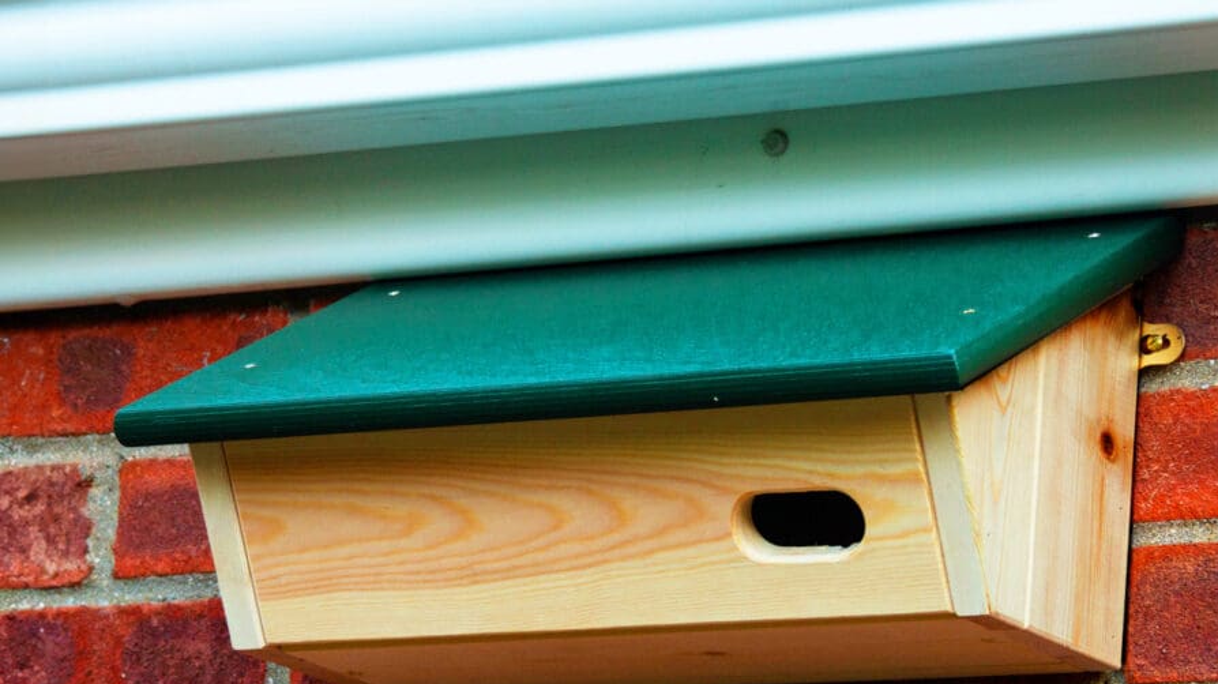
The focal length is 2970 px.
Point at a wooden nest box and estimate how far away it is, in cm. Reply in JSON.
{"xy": [685, 469], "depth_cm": 140.9}
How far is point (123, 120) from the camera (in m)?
1.567
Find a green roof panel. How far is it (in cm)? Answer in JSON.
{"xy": [660, 334], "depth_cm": 143.7}
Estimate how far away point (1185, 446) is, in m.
1.573
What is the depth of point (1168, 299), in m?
1.585
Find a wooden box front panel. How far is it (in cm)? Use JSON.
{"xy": [581, 525], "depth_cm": 142.9}
